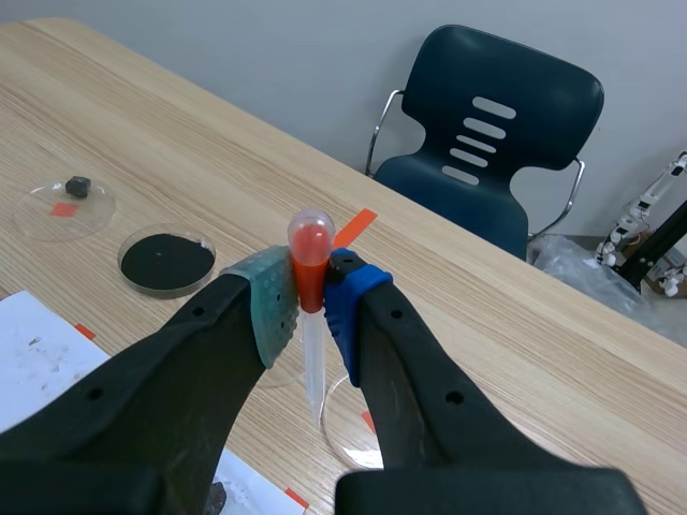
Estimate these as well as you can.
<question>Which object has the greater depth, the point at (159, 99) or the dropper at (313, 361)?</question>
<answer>point at (159, 99)</answer>
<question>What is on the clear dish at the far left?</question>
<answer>It is a small dark rock.</answer>
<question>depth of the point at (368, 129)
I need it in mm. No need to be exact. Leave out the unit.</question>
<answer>1235</answer>
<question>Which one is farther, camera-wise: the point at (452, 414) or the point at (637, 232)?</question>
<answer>point at (637, 232)</answer>
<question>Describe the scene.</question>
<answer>A two-fingered gripper holds a plastic dropper with a red-orange band over a light wooden table. On the table are round clear dishes, one with a dark rock and one with black contents, along with white paper and bits of red tape. A dark blue chair stands behind the table near a grey wall, with a crumpled clear plastic bag on the floor to the right.</answer>
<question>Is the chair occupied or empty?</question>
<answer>The chair is empty.</answer>
